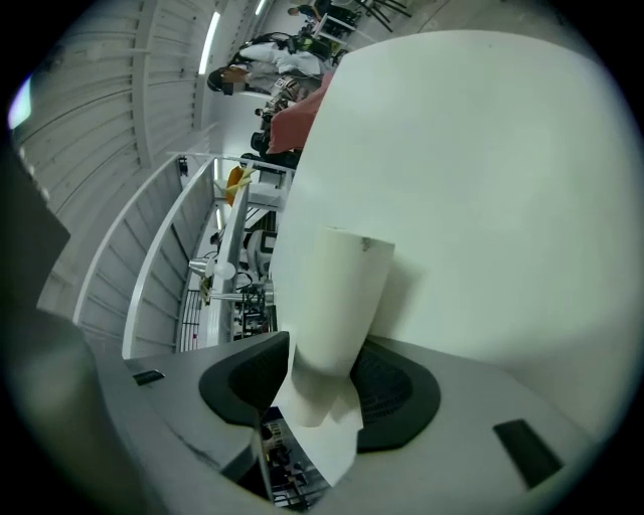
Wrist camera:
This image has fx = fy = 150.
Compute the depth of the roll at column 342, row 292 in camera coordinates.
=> The roll at column 342, row 292 sits 0.065 metres from the camera.
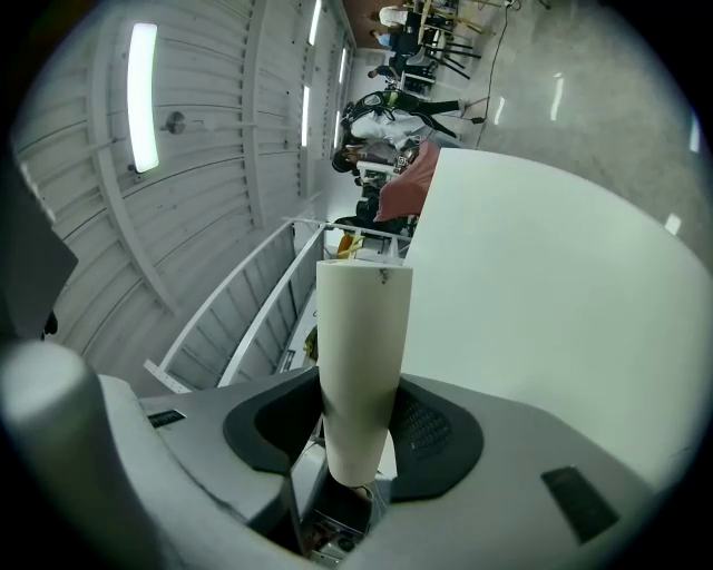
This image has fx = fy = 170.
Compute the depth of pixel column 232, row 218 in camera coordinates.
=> Pixel column 232, row 218 sits 1.970 metres from the camera.
